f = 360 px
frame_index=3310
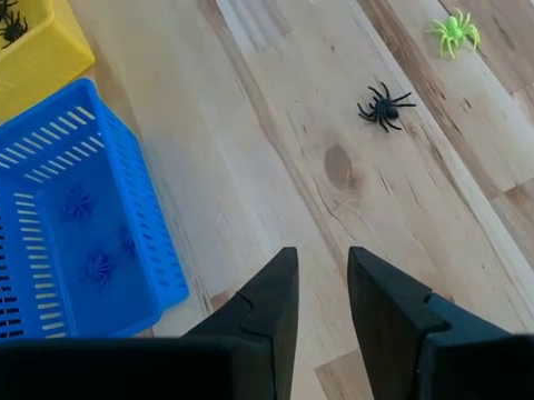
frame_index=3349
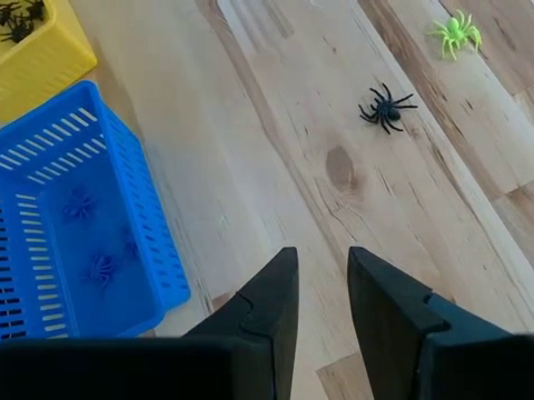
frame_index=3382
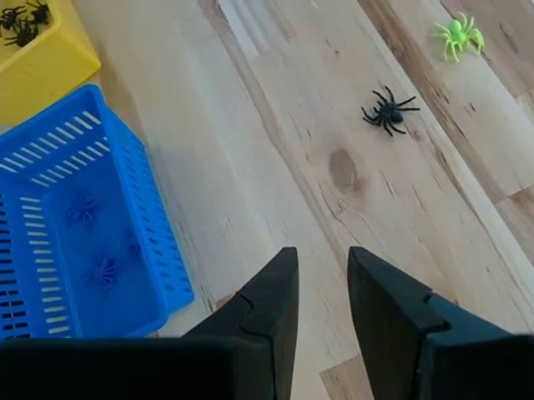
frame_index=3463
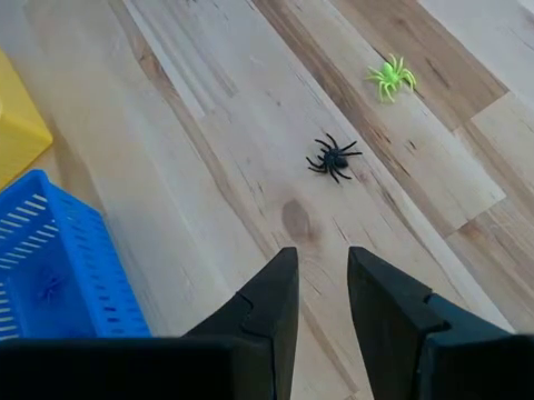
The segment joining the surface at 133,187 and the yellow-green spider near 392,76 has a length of twenty centimetres.
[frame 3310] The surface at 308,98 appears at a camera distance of twenty-four centimetres.
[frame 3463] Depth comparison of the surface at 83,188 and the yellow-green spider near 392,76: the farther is the surface at 83,188.
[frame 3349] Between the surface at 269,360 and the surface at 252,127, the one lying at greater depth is the surface at 252,127.
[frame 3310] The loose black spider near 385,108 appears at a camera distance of twenty-two centimetres.
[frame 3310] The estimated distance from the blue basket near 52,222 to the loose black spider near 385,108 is twenty-five centimetres.
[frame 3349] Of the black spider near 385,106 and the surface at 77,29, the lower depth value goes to the black spider near 385,106.
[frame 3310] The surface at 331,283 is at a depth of twenty-one centimetres.
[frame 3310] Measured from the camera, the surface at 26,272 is twenty-five centimetres away.
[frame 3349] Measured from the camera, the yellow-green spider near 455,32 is twenty-two centimetres away.
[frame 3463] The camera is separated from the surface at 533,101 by twenty centimetres.
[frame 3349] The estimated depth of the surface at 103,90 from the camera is thirty centimetres.
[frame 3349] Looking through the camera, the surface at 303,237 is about twenty-two centimetres away.
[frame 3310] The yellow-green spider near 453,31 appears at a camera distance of twenty-two centimetres.
